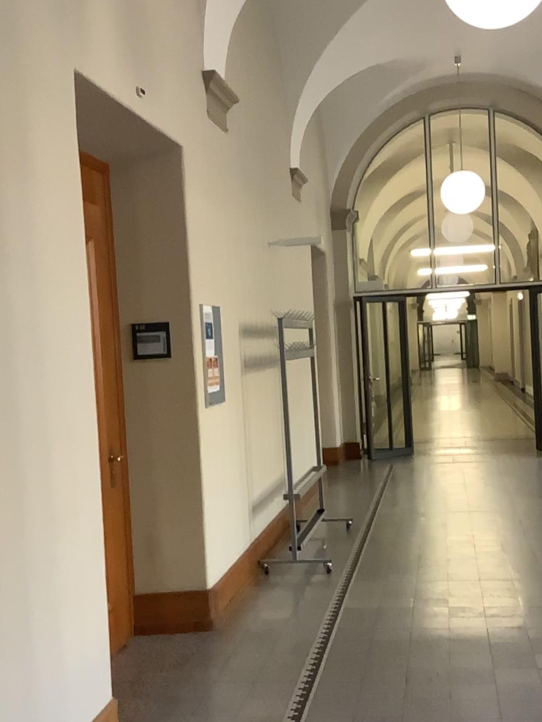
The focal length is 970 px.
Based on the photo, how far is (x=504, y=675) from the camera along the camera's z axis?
430 centimetres

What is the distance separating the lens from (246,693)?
4319 millimetres

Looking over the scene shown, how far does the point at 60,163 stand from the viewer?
355 cm

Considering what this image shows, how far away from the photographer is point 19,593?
3037 millimetres

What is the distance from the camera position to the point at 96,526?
3814 millimetres

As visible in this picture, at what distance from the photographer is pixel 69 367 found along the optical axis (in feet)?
11.5

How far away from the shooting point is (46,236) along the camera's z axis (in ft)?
11.1

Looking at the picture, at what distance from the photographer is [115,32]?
4323 mm
